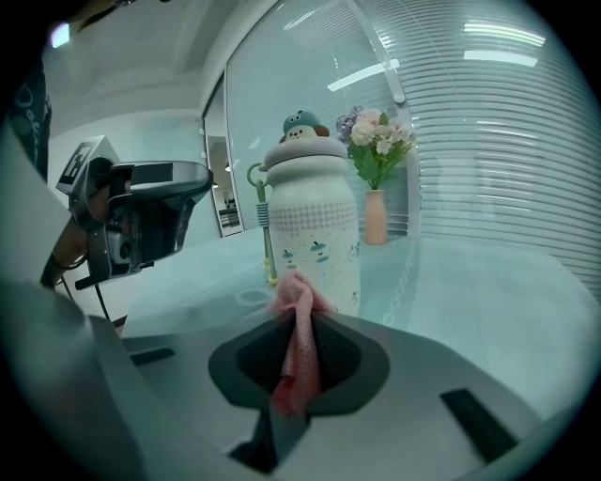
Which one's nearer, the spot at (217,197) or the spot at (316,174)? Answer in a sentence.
The spot at (316,174) sits closer.
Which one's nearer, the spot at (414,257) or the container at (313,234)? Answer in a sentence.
The container at (313,234) sits closer.
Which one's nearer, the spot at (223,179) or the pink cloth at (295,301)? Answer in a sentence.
The pink cloth at (295,301) sits closer.
